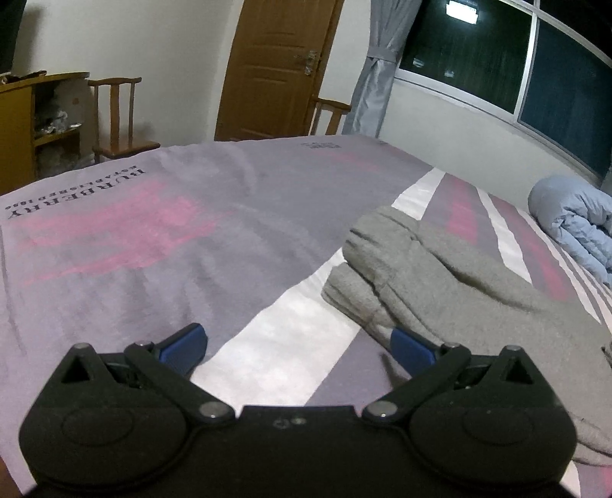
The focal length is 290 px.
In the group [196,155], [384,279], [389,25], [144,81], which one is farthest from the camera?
[144,81]

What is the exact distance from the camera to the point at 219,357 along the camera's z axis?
134 mm

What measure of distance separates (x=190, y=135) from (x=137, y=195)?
211.6 centimetres

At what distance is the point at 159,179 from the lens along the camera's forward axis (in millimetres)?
291

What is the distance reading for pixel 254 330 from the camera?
156 mm

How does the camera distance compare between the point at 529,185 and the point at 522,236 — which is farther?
the point at 529,185

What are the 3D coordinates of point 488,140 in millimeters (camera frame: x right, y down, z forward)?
(1116, -702, 1310)

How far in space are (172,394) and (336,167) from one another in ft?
1.691

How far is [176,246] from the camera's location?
0.203 m

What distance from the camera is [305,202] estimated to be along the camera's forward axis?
0.337 meters

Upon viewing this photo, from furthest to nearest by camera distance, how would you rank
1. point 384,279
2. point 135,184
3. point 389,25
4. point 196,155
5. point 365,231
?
point 389,25
point 196,155
point 135,184
point 365,231
point 384,279

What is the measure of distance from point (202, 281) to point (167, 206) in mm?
114

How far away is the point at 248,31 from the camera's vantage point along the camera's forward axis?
1644 mm

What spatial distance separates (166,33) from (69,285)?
81.69 inches

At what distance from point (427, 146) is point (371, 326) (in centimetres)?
167.2

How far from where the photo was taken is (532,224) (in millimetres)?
731

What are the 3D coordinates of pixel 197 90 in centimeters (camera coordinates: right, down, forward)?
(-79.2, -131.0, 184.4)

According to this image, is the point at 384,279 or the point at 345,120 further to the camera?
the point at 345,120

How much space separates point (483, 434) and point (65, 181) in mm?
406

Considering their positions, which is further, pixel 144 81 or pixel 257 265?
pixel 144 81

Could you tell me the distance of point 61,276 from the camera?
0.467 feet

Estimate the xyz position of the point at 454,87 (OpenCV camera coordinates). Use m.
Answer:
(0.932, -1.038, 1.308)

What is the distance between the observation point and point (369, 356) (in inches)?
6.42
